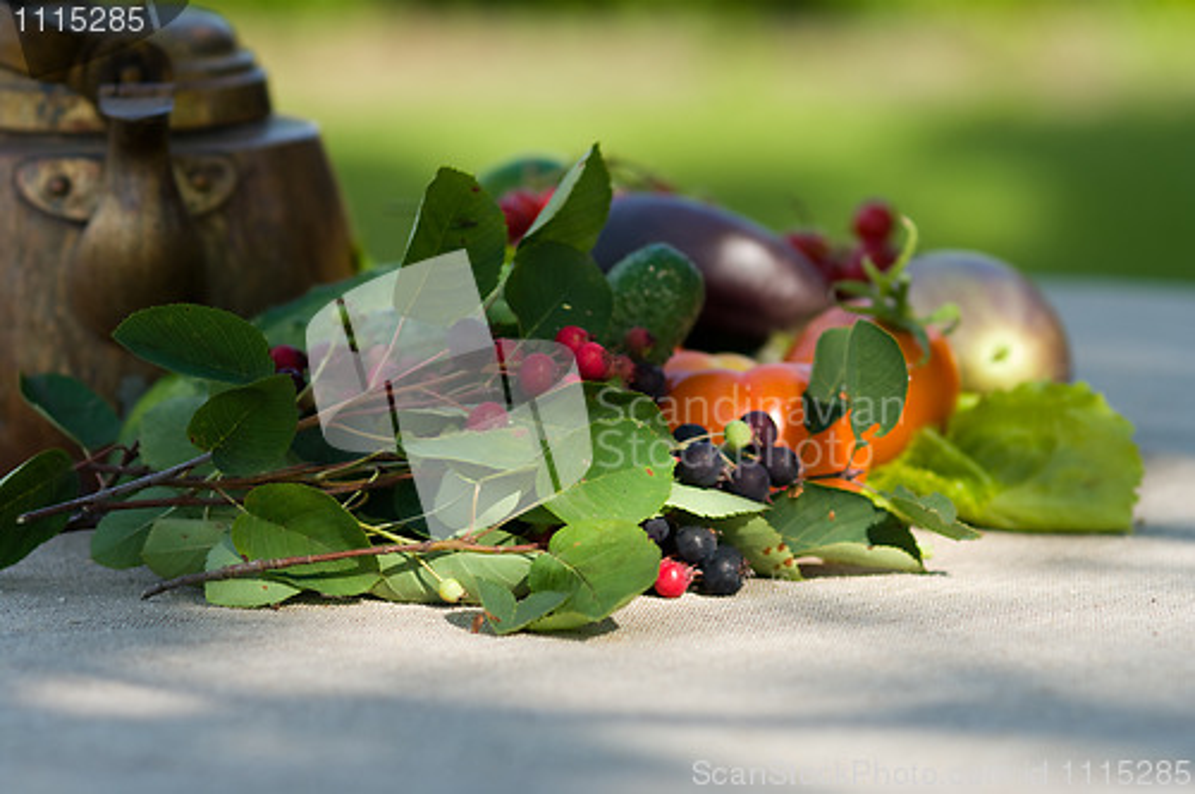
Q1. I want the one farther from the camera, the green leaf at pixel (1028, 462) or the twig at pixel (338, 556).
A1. the green leaf

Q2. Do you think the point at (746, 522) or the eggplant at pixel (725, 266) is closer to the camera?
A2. the point at (746, 522)

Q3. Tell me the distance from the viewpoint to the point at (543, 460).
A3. approximately 77.2 cm

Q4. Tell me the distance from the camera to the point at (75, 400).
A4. approximately 85.9 cm

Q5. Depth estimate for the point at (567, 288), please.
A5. approximately 80.2 cm

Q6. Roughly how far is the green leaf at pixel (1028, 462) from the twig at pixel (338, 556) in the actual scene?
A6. approximately 30.5 cm

